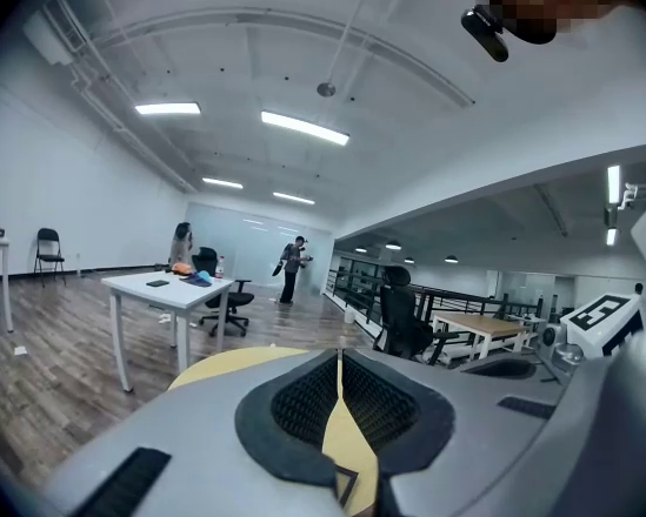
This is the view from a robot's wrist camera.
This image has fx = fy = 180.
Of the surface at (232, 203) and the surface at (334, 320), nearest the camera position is the surface at (334, 320).
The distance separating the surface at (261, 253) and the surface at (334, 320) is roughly 3.5 meters.
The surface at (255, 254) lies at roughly 5.7 meters from the camera.
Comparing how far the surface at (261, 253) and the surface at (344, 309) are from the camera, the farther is the surface at (261, 253).
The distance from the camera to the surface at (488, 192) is 1.3 meters.
